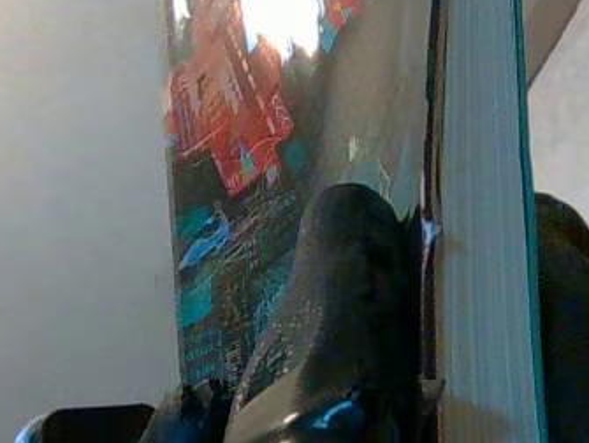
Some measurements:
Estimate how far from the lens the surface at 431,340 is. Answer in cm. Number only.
6.9
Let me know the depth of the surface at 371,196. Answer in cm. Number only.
8.5
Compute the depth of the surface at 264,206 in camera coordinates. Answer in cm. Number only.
16.6
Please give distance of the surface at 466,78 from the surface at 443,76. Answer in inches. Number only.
0.1
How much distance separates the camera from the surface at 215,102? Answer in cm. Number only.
20.0
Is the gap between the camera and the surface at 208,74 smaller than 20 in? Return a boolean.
true
